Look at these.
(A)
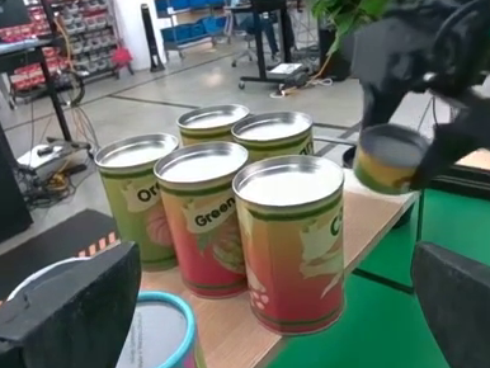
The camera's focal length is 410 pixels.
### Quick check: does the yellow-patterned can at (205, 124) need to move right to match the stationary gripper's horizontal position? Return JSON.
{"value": true}

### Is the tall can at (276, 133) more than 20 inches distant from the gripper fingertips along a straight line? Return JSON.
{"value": false}

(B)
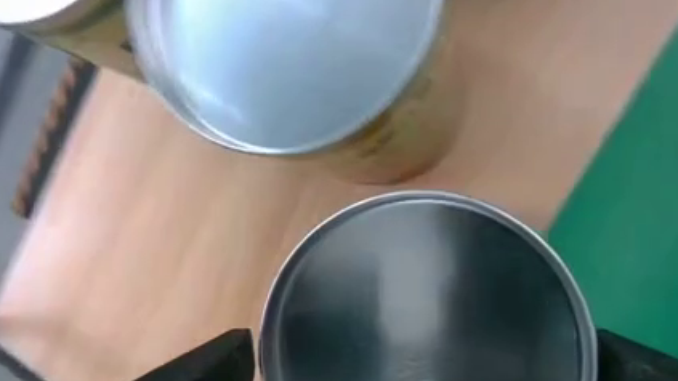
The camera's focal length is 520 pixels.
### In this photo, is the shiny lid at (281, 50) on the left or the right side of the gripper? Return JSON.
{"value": "left"}

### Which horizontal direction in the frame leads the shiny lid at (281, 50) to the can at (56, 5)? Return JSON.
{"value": "left"}

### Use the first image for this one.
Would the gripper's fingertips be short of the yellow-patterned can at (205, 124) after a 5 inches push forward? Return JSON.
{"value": true}

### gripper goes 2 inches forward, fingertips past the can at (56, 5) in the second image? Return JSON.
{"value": true}

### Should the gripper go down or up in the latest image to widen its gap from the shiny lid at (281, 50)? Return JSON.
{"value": "down"}

